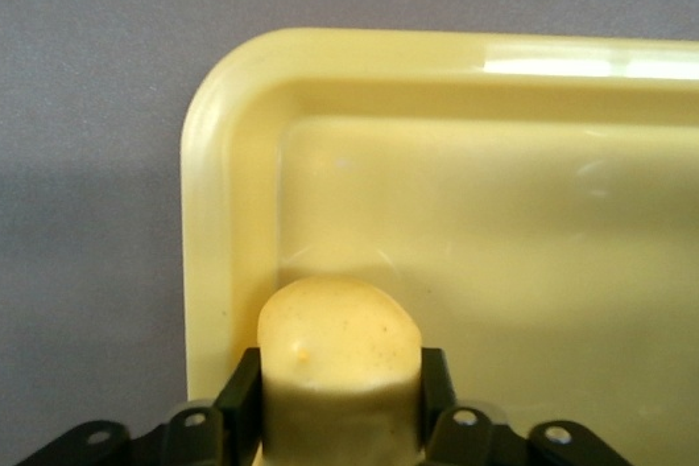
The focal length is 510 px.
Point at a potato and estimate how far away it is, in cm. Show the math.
Pixel: (338, 366)
Opposite edges: (263, 396), (420, 396)
Size in the image = 420 - 263 = 157 px
Actual size: about 4.2 cm
Distance from the camera = focal length * actual size / size in the image = 510 * 4.2 / 157 = 13.6 cm
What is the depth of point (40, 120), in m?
0.184
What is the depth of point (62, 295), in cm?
19.1
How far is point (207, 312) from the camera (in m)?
0.174
